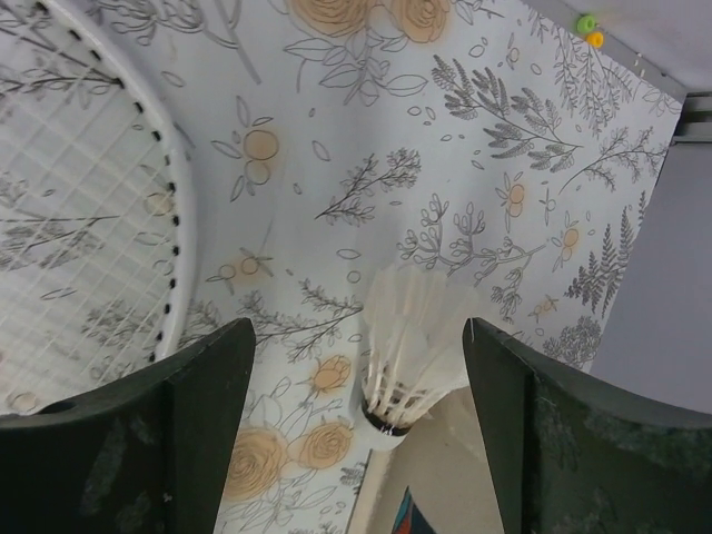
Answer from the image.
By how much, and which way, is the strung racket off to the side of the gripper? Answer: 84 mm to the left
